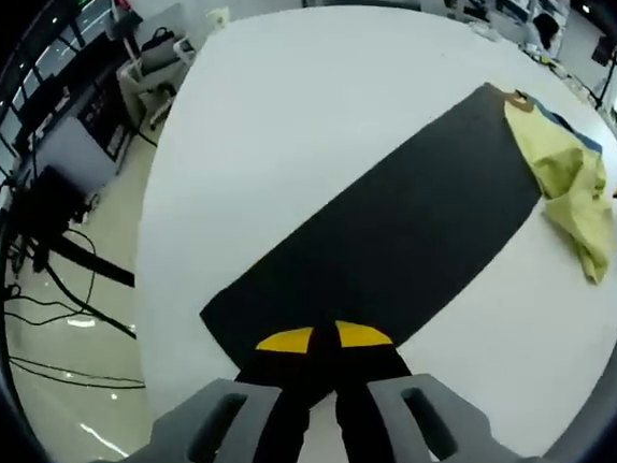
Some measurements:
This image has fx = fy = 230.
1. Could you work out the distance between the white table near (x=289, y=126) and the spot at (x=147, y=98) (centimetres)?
Approximately 233.8cm.
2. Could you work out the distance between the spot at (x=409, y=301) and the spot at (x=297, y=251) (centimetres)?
Approximately 7.9cm.
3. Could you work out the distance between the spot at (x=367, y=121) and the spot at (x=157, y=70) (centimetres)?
Approximately 191.5cm.
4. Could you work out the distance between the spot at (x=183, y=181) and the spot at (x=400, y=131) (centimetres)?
Approximately 21.3cm.
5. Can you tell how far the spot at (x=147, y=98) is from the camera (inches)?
Approximately 59.4in.
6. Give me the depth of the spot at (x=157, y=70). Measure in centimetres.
Approximately 113.2cm.
